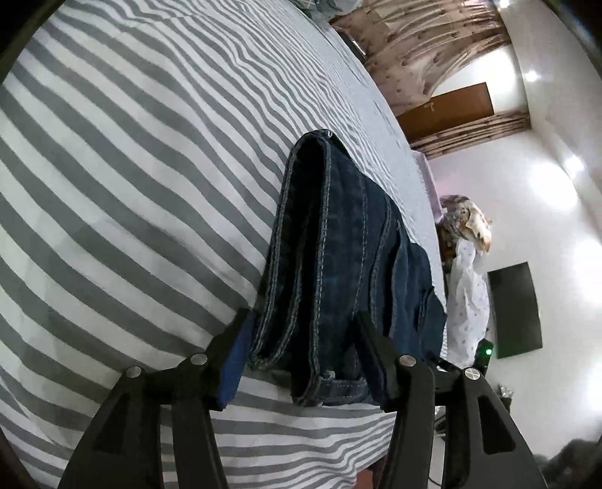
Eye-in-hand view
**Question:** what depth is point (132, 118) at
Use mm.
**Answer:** 63 millimetres

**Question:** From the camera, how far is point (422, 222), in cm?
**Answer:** 66.6 centimetres

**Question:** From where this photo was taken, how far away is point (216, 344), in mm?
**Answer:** 75 millimetres

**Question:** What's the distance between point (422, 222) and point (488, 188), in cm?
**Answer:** 298.0 centimetres

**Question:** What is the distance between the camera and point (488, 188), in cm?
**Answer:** 239.6 centimetres

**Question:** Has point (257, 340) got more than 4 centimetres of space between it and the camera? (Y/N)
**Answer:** Y

